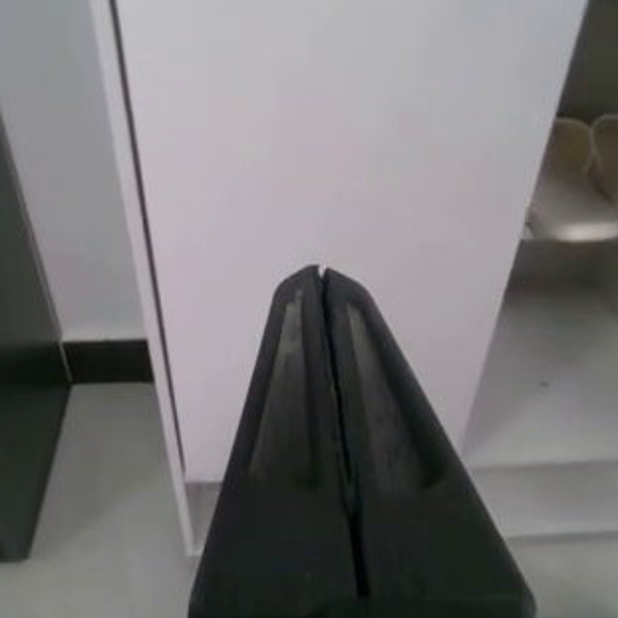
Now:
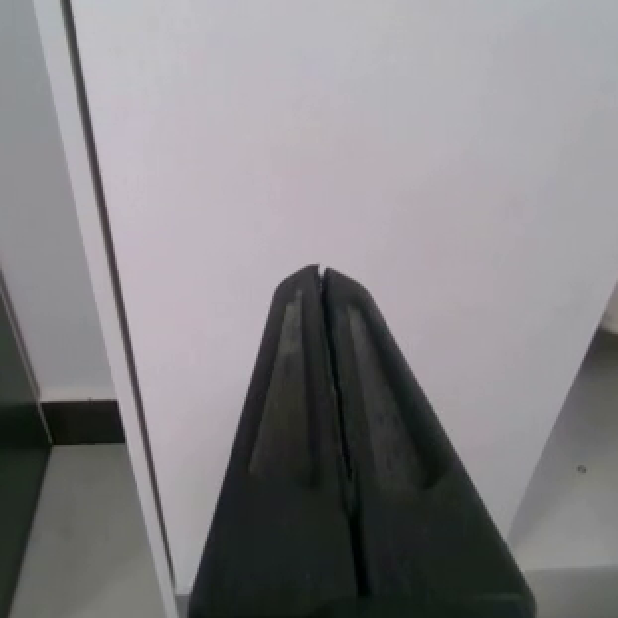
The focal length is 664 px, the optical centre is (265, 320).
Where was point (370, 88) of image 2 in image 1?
[337, 15]
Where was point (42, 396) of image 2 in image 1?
[64, 336]
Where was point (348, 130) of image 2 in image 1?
[321, 49]
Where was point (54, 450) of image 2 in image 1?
[74, 388]
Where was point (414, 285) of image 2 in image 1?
[379, 182]
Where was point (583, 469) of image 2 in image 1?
[545, 384]
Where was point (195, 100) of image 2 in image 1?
[204, 25]
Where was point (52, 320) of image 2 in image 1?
[74, 264]
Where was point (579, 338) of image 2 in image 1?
[515, 230]
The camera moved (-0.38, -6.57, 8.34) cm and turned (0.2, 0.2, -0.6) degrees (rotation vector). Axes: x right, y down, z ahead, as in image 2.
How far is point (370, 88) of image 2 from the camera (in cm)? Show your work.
Match in image 1: (337, 15)
Lens distortion: small
Corrected for the turn = (337, 15) rotated by (-0.2, -0.2, 0.6) degrees = (338, 19)
Parallax in y = 19 − 88 = -69 px
Pixels from centre = 19 − 320 = -301 px
Depth = (focal length × move down − pixels from centre × move ahead) / parallax = (664 × (-6.57) − (-301) × 8.34) / (-69) = (-4362.48 − (-2510.34)) / (-69) = -1852.14 / (-69) = 26.8 cm
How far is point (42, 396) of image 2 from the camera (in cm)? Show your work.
Match in image 1: (64, 336)
Lens distortion: small
Corrected for the turn = (64, 336) rotated by (-0.2, -0.2, 0.6) degrees = (61, 336)
Parallax in y = 336 − 396 = -60 px
Pixels from centre = 336 − 320 = 16 px
Depth = (focal length × move down − pixels from centre × move ahead) / parallax = (664 × (-6.57) − 16 × 8.34) / (-60) = (-4362.48 − 133.44) / (-60) = -4495.92 / (-60) = 74.9 cm
